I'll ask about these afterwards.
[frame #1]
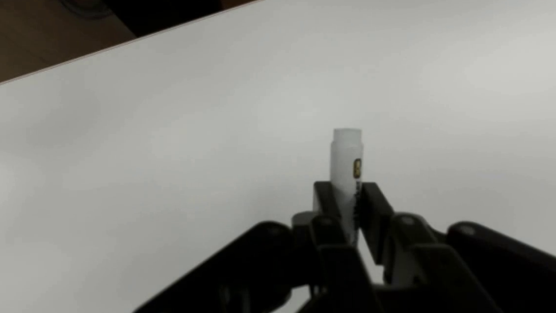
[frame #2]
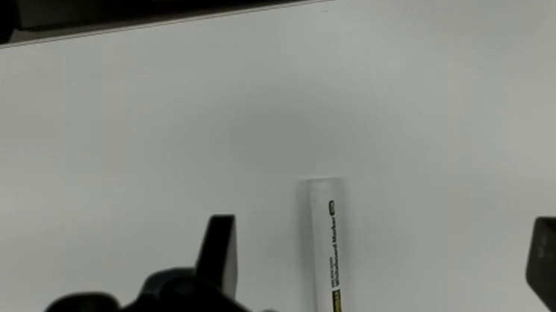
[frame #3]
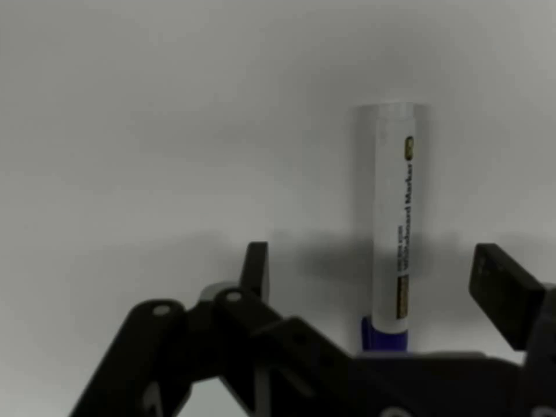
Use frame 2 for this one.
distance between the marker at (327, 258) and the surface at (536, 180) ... 14 cm
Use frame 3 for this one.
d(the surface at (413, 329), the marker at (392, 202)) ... 7 cm
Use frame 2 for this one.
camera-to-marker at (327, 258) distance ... 34 cm
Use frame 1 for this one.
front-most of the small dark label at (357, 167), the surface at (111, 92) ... the small dark label at (357, 167)
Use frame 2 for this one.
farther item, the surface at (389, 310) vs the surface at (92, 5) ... the surface at (92, 5)
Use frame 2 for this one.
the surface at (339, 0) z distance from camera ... 33 cm
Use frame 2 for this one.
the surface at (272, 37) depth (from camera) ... 33 cm
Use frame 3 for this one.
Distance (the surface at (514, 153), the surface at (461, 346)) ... 9 cm
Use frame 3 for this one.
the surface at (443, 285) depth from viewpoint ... 19 cm
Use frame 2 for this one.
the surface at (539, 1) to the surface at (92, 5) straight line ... 77 cm
